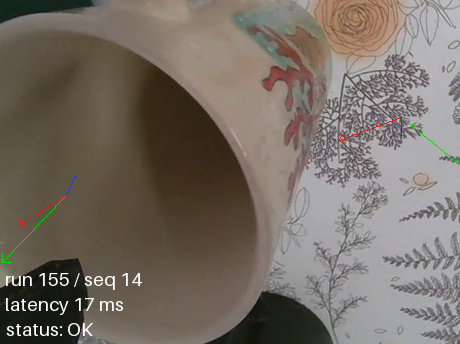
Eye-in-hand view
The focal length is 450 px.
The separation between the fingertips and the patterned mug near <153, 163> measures 98 mm.
